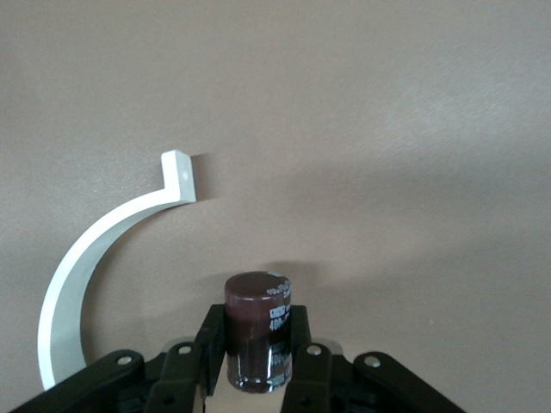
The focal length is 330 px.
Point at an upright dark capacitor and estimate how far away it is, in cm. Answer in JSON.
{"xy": [256, 330], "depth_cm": 13.6}
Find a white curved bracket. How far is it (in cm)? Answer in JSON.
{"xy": [95, 259], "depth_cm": 18.0}
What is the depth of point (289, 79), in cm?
18.0
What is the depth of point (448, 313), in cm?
18.7
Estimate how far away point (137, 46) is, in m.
0.180
